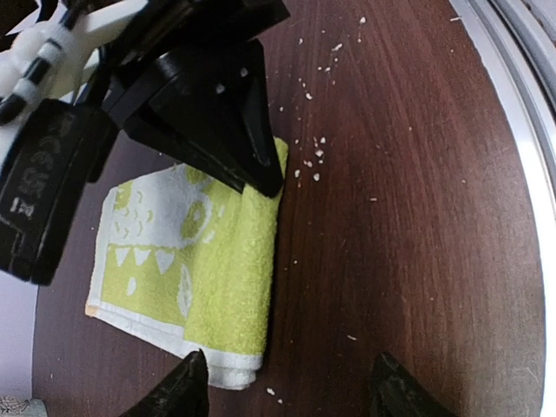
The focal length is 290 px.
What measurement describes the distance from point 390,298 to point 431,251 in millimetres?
26

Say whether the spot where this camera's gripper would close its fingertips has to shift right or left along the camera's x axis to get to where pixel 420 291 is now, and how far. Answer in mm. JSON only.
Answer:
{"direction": "right", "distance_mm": 55}

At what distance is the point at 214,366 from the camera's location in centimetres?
12.0

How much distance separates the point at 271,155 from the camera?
0.148m

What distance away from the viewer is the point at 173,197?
0.199 m

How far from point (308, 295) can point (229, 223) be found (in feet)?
0.183

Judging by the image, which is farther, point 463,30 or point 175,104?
point 463,30

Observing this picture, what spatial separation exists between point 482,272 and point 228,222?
0.125m

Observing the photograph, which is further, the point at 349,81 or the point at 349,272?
the point at 349,81

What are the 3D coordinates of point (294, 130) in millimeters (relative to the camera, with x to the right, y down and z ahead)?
(5, -54, 177)

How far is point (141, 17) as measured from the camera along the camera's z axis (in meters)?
0.074

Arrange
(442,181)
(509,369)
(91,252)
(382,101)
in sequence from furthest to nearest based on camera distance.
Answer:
(91,252), (382,101), (442,181), (509,369)

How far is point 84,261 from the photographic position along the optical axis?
11.93 inches

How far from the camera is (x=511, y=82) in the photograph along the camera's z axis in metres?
0.109

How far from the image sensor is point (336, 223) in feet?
0.464

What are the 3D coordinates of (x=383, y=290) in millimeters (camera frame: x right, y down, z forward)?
(42, 32, 119)

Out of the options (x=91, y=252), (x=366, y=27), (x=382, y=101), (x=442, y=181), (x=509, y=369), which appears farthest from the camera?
(x=91, y=252)

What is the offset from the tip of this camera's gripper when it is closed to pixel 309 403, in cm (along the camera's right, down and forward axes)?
(1.0, 3.4, 2.5)

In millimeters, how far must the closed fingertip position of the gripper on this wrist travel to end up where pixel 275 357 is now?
46

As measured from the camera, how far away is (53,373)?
0.296 m

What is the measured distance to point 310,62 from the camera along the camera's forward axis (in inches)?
7.52

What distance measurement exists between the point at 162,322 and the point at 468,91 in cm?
23.3

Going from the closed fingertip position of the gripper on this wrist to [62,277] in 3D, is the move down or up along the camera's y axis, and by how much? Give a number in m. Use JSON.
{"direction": "down", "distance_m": 0.038}

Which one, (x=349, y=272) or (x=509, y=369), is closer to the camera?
(x=509, y=369)

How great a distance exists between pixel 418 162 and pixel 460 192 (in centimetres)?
2.5

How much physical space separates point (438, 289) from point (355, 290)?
0.121 ft

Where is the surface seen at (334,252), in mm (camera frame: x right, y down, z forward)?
(23, 17, 138)
